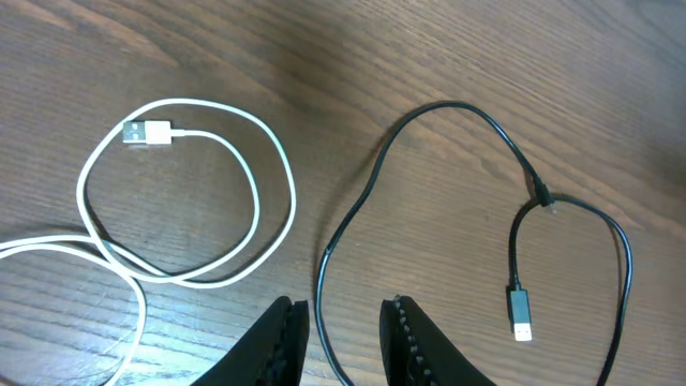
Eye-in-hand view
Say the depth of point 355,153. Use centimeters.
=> 25.6 cm
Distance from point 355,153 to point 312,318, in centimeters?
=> 12.0 cm
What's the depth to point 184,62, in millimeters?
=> 224 mm
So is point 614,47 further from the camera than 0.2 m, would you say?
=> Yes
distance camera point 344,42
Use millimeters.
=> 262 mm
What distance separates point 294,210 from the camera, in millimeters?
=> 236 mm
